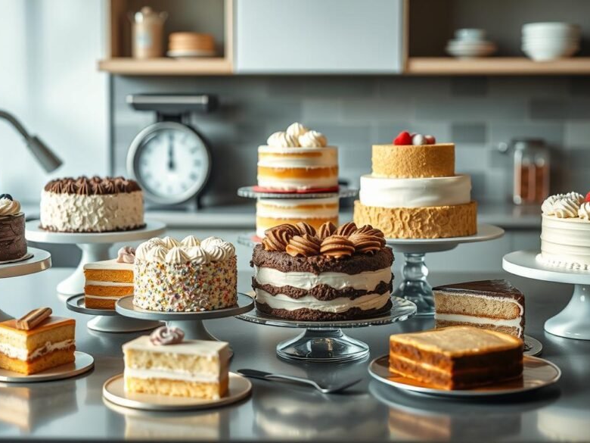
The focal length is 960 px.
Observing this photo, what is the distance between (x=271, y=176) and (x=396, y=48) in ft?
5.23

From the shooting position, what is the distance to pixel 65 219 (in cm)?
240

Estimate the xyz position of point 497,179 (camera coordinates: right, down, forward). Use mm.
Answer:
(916, -192, 4353)

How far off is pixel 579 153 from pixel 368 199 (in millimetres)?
2311

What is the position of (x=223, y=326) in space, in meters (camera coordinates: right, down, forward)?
(-0.15, 0.22, 2.01)

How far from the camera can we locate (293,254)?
5.56 ft

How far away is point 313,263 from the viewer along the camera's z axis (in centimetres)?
167

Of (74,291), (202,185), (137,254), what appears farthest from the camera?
(202,185)

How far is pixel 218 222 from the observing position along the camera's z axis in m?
3.83

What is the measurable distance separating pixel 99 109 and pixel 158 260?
2893 millimetres

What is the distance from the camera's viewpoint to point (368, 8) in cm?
391

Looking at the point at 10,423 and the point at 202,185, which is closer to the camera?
the point at 10,423

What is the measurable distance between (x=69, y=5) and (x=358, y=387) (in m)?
3.23

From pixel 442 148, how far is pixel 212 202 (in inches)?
84.9

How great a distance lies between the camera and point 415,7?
4270 millimetres

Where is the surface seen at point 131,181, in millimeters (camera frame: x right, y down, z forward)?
(-436, -107, 2557)

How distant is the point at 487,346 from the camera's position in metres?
1.50

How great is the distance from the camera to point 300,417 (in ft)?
4.54

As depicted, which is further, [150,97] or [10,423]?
[150,97]

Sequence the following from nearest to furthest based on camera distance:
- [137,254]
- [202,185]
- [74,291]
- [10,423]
[10,423] → [137,254] → [74,291] → [202,185]

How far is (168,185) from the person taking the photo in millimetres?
4141

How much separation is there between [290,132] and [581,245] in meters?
0.88

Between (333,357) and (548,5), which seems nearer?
(333,357)
